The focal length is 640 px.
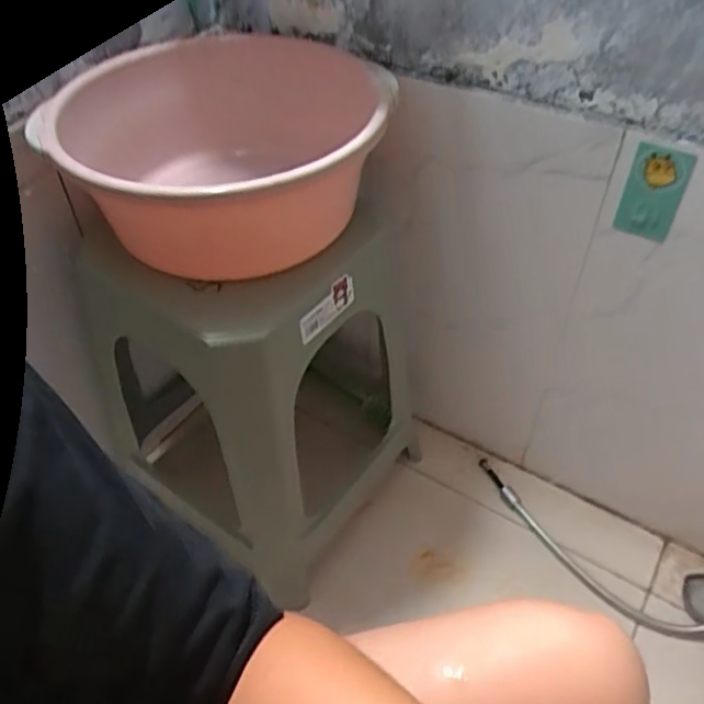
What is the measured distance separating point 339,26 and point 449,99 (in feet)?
0.532

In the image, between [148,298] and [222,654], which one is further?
[148,298]

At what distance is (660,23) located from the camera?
58.2 cm

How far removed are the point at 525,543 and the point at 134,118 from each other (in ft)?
2.687

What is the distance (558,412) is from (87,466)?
2.756ft

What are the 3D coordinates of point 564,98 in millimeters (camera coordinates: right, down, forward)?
(226, -270, 682)

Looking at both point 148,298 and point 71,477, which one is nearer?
point 71,477

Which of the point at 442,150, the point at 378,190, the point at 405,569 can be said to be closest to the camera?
the point at 442,150

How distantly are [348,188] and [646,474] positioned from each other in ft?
2.139

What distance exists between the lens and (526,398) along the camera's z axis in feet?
3.277

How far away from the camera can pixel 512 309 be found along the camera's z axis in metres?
0.898

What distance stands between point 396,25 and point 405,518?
0.720 meters

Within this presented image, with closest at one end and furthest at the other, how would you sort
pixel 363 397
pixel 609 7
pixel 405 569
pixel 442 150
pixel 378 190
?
1. pixel 609 7
2. pixel 442 150
3. pixel 378 190
4. pixel 405 569
5. pixel 363 397

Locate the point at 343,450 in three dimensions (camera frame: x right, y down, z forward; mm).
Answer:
(-15, 176, 1154)

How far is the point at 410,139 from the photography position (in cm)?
80.3

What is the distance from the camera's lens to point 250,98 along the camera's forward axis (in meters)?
0.772

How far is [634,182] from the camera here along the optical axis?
0.679 metres

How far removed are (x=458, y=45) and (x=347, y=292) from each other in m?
0.298

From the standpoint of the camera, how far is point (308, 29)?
0.810m

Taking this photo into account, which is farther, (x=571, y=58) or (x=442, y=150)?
(x=442, y=150)

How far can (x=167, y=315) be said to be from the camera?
663 mm

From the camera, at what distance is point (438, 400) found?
43.57 inches

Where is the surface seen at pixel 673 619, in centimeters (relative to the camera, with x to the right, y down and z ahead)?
(46.5, 38.6, 92.8)
